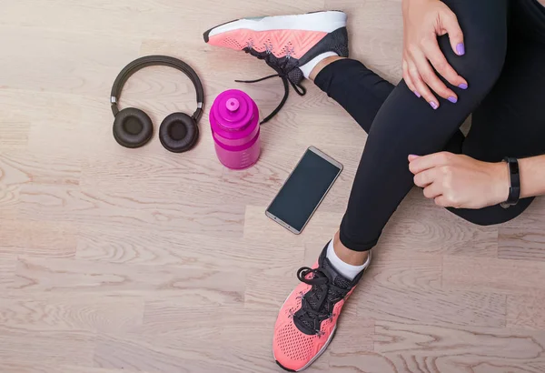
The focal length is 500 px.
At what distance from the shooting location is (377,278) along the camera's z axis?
1.05m

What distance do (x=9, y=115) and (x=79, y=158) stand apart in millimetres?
191

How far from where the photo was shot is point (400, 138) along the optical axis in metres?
0.73

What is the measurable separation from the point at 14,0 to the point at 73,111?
0.30 meters

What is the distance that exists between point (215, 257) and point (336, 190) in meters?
0.29

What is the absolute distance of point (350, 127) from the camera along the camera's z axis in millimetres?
1102

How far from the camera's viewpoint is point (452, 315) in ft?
3.42

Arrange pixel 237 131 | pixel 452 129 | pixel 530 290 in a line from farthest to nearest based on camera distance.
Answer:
pixel 530 290 → pixel 237 131 → pixel 452 129

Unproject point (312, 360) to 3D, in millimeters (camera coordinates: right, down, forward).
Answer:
(80, 351, 1011)

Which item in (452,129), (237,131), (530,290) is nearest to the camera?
(452,129)

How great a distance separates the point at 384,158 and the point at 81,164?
67 cm

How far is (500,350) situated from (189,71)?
0.88 meters

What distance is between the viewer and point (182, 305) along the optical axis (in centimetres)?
104

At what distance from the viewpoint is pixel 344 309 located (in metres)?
1.04

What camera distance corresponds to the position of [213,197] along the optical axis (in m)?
1.08

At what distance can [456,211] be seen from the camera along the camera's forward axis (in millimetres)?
956

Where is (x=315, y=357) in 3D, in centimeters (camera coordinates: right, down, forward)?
(9, 35, 101)

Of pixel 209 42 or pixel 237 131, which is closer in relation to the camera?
pixel 237 131

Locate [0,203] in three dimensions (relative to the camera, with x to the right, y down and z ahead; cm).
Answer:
(-58, 4, 108)

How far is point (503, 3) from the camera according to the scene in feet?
2.21

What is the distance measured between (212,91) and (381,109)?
1.51 ft

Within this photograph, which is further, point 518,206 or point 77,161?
point 77,161

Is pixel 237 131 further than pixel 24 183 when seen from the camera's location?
No
